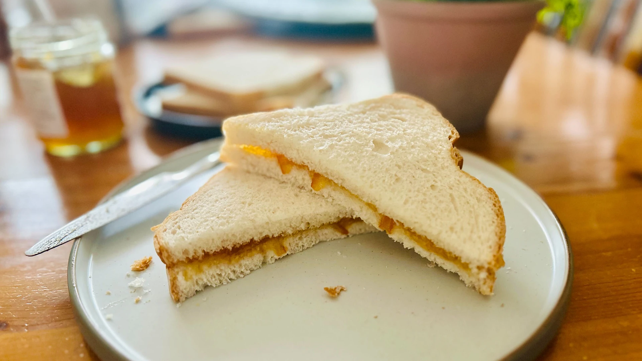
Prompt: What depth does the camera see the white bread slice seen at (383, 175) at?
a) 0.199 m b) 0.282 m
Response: b

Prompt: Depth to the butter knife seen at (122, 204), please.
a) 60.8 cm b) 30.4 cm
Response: b

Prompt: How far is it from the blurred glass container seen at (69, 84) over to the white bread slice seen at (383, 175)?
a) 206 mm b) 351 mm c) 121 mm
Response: a

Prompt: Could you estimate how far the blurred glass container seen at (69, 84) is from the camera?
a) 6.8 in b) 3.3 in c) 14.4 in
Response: c

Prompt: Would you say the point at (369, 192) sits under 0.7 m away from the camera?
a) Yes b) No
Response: a

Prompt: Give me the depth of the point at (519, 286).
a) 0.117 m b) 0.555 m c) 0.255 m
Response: c

